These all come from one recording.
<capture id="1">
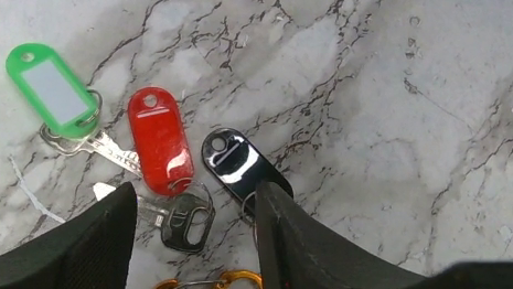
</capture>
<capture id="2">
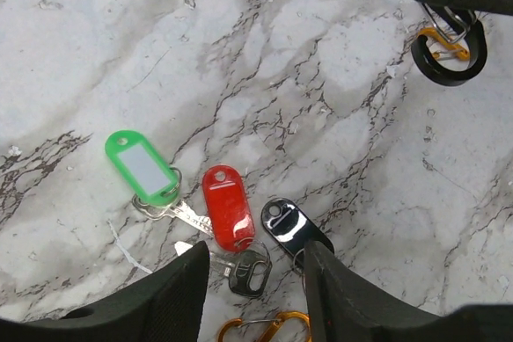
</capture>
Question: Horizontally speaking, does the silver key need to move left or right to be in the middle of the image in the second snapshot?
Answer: Right.

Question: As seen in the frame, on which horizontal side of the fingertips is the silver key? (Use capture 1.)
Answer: Left.

